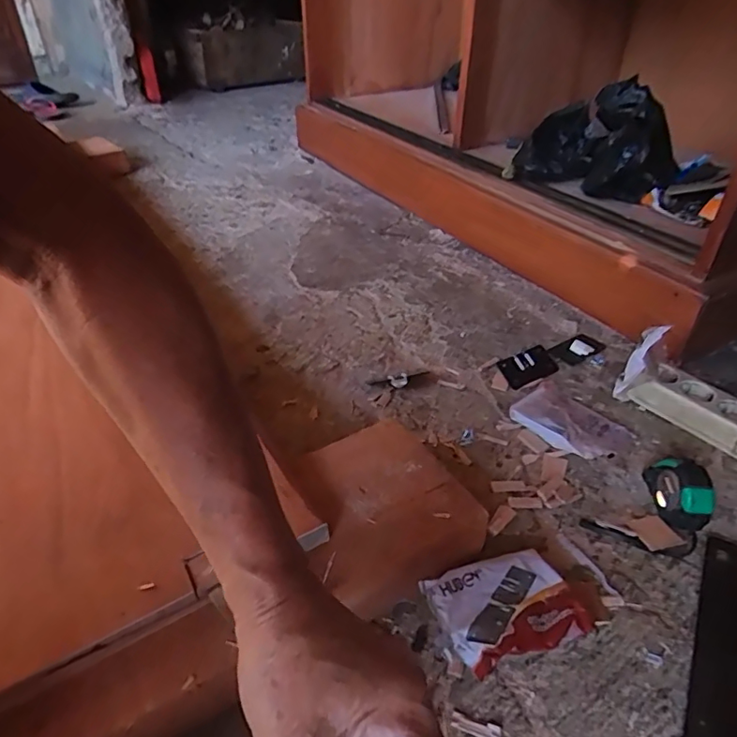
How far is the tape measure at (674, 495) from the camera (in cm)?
55.6
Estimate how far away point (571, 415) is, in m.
0.637
